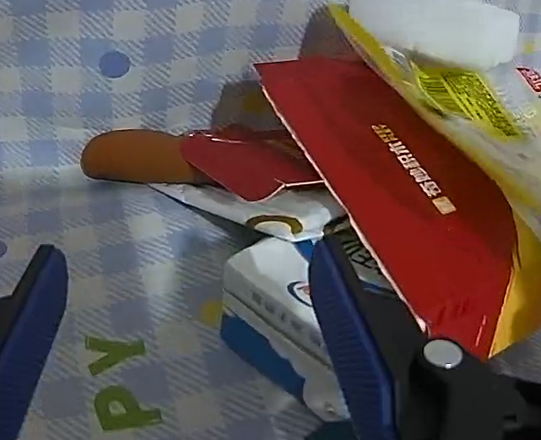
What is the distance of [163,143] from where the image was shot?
0.253 m

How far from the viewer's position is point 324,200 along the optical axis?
20.2cm

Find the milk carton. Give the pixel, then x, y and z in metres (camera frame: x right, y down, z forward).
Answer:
(273, 310), at (0.002, 0.029, 0.164)

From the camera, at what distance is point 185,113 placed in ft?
0.914

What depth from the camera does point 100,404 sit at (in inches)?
6.80

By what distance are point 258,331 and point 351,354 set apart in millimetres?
84

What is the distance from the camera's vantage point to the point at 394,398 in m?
0.080

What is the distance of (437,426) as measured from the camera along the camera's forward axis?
0.073m

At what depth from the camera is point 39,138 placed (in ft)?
0.831

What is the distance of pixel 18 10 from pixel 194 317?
0.153 metres

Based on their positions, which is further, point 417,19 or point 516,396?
point 417,19

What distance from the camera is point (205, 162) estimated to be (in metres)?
0.227

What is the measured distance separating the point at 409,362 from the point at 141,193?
192 mm

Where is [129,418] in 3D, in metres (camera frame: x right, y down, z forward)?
(-0.047, 0.072, 0.171)

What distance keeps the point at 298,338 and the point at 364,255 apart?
0.131ft

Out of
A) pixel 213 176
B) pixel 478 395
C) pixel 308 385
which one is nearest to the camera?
pixel 478 395

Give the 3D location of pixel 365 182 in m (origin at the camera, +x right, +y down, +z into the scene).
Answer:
(0.036, -0.013, 0.195)

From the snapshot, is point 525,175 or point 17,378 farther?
point 525,175
